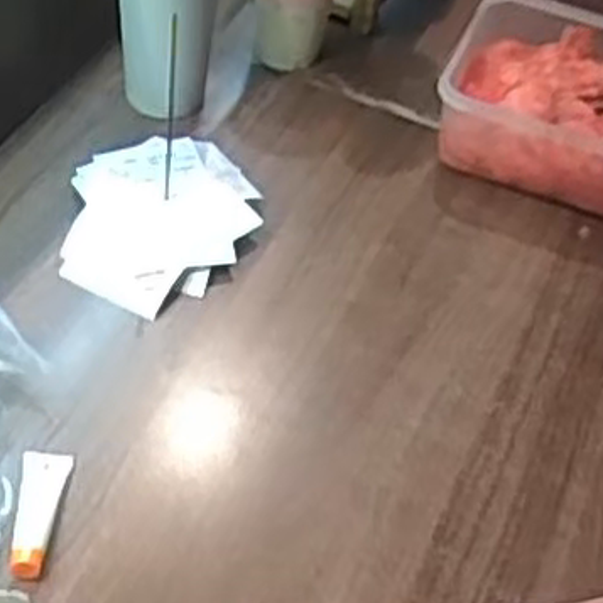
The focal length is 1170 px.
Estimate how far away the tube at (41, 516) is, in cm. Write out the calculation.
Opposite edges: (49, 452), (31, 583)
Real span ≈ 7.6 cm
Apparent span = sqrt((49 - 31)^2 + (583 - 452)^2) = 132 px
Depth = focal length * real span / apparent span = 1170 * 7.6 / 132 = 67.4 cm
